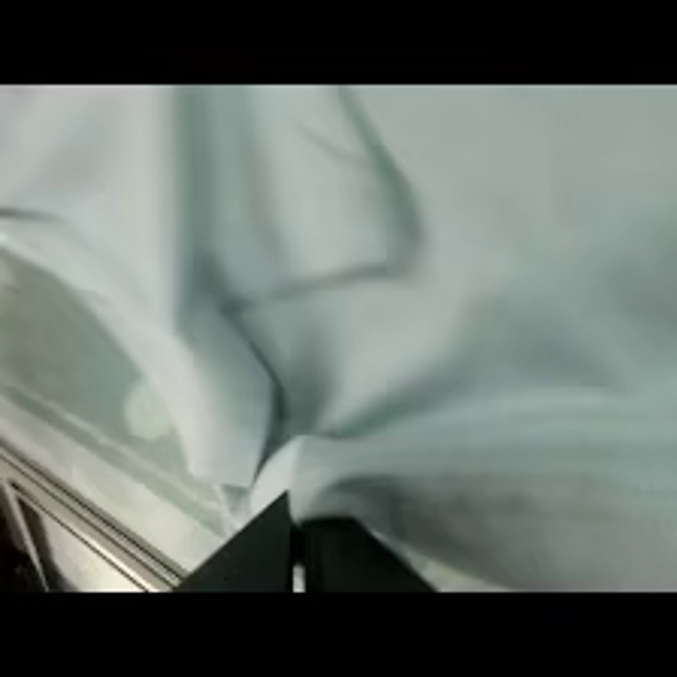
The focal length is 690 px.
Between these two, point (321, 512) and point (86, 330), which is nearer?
point (321, 512)

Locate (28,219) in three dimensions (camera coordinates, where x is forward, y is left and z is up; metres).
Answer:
(0.357, 0.136, 0.081)

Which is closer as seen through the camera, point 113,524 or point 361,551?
point 361,551

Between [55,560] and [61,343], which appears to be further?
[55,560]

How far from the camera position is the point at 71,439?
1.540 ft

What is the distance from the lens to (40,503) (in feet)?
1.926

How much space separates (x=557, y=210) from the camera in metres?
0.163

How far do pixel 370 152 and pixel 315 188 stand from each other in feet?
0.082

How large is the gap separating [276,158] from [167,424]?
17.7 cm

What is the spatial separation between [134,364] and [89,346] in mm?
45

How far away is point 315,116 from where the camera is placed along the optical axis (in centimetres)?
19.8

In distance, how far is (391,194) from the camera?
0.194 metres

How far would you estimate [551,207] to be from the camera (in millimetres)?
163

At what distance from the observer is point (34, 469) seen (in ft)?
1.825

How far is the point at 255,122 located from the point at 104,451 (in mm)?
274

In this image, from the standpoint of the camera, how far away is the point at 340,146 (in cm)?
19.7

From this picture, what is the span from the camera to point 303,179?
0.214m

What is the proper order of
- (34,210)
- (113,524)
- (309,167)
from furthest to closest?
(113,524)
(34,210)
(309,167)

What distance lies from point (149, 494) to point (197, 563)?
1.99 inches

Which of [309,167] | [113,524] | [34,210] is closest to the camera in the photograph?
[309,167]

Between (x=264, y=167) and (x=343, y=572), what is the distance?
0.138m

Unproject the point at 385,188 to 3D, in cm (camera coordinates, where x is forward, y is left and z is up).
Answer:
(19.3, -2.6, 5.2)

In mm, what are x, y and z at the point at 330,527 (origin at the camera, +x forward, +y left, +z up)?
(165, -9, -36)
